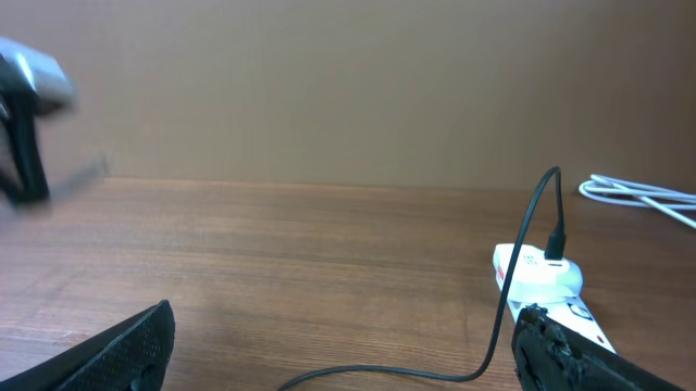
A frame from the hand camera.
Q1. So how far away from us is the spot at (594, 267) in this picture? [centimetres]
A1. 42.0 cm.

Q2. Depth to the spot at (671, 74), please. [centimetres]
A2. 52.3 cm.

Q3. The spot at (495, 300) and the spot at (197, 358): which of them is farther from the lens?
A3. The spot at (495, 300).

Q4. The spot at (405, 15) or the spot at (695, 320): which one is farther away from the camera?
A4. The spot at (405, 15).

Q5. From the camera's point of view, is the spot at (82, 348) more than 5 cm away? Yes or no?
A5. Yes.

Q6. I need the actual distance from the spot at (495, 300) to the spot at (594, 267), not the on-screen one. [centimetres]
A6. 15.1 cm.

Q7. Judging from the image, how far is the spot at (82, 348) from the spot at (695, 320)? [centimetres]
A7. 48.9 cm.

